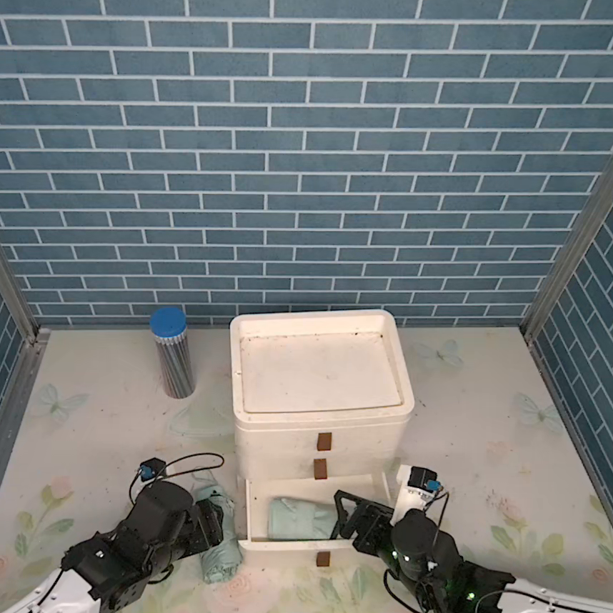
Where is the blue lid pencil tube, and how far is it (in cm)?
(168, 325), 96.1 cm
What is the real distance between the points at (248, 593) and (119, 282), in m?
0.71
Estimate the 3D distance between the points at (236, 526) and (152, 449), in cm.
24.1
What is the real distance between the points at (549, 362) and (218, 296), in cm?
78.0
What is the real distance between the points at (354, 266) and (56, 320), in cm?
70.9
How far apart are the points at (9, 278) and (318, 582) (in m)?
0.88
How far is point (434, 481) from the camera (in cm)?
74.2
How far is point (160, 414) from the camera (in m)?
1.08
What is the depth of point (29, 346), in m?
1.26
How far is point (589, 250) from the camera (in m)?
1.07
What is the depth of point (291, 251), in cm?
110.9
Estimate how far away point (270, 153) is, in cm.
94.9
